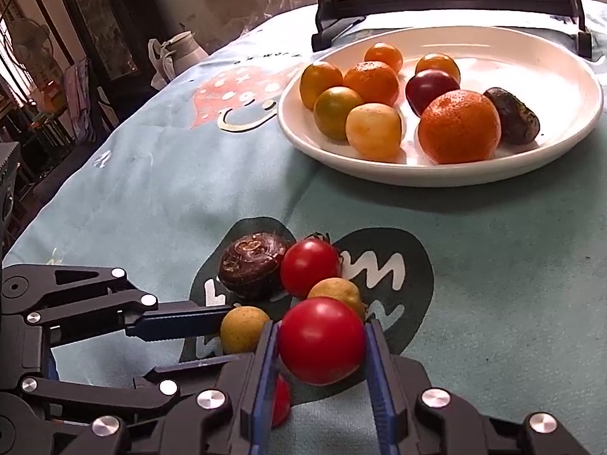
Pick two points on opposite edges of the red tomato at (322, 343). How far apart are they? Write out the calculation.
Real size ~ 3.0 cm
Edges: (322, 297), (322, 386)
Size in the image = 386 - 297 = 89 px
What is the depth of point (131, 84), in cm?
143.4
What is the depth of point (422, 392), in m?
0.079
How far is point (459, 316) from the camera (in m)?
0.152
